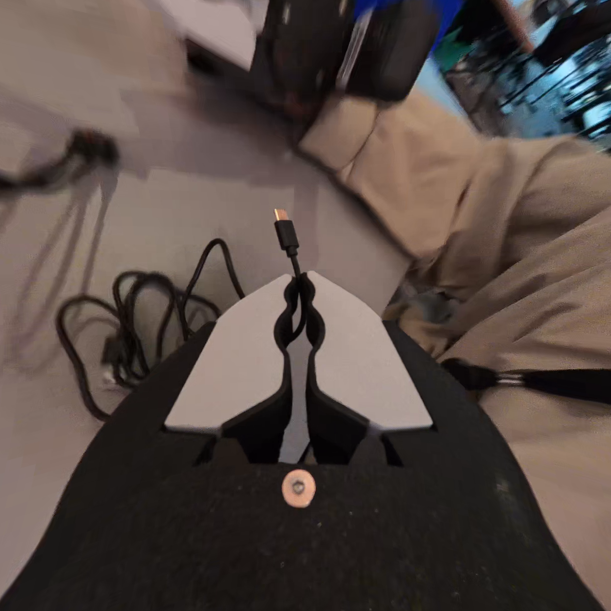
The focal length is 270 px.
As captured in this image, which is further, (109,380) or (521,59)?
(521,59)

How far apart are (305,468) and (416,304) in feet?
1.341

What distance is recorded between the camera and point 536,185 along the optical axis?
302 millimetres

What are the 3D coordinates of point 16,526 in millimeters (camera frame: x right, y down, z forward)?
(-137, 104, 131)

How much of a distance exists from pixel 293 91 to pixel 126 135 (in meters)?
0.126

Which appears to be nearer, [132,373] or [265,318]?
[265,318]

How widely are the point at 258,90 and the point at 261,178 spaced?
0.071 meters

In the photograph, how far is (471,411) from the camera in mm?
68

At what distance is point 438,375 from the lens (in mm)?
76

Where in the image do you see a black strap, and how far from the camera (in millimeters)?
(549, 383), 205 millimeters

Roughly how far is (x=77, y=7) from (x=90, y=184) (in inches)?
5.80

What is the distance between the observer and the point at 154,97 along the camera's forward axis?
21.2 centimetres

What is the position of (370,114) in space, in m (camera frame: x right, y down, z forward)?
(0.060, -0.180, 0.252)

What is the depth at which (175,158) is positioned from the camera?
8.30 inches

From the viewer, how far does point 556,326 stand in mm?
227

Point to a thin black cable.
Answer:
[296, 264]

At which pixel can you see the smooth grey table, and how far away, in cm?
(174, 211), 20.1 cm

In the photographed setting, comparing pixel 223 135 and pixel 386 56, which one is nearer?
pixel 386 56

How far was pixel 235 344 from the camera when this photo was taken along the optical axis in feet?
0.280

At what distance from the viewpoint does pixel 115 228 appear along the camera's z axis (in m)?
0.179
